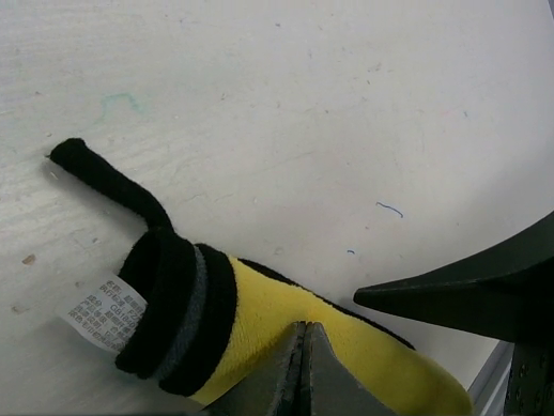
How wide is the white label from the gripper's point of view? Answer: 1.8 cm
